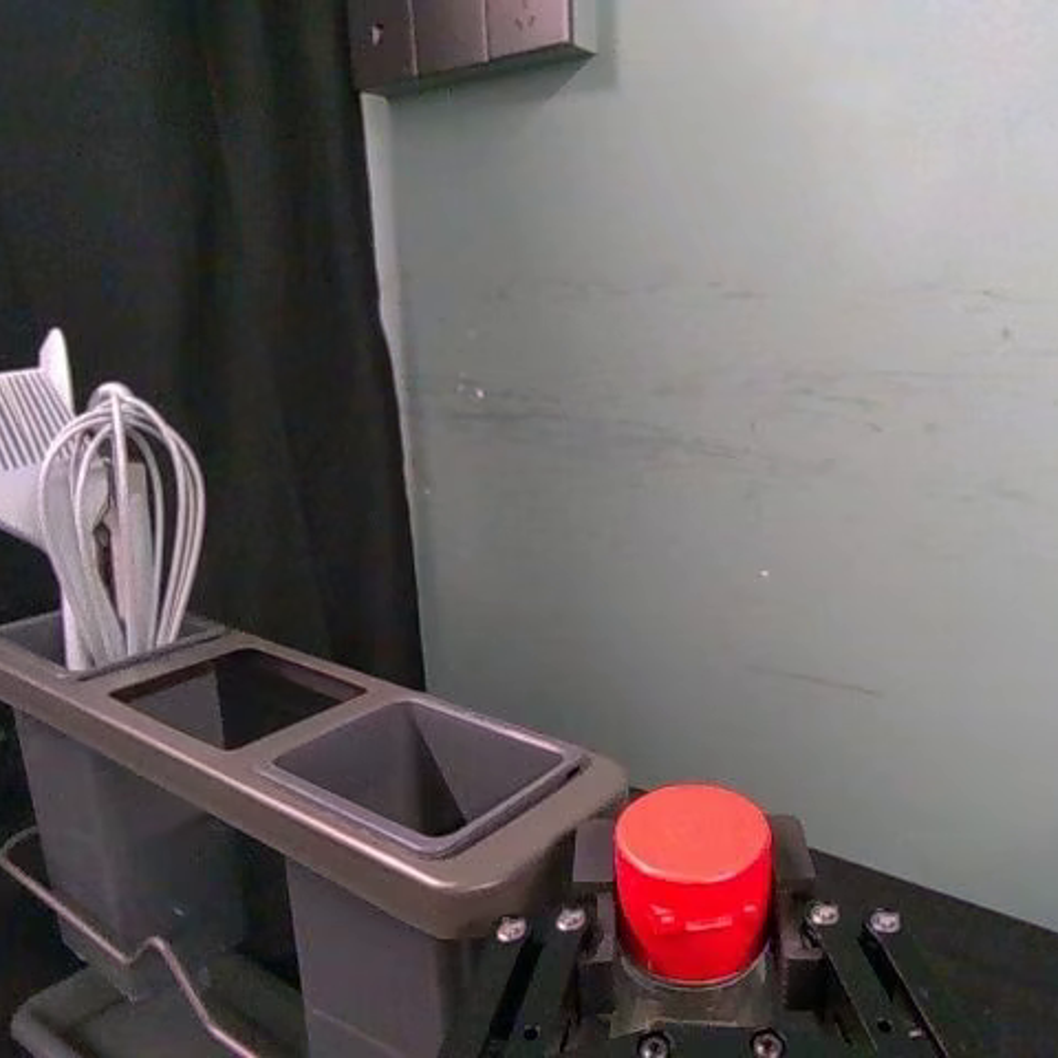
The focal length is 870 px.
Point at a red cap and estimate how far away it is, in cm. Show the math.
Pixel: (691, 926)
Endpoints: (693, 785), (693, 981)
Span in the image = 981 - 785 = 196 px
Physical span ≈ 3.0 cm
Depth = focal length × physical span / span in the image = 870 × 3.0 / 196 = 13.3 cm
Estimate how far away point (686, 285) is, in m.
0.730
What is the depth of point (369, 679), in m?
0.257
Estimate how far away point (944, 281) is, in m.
0.621
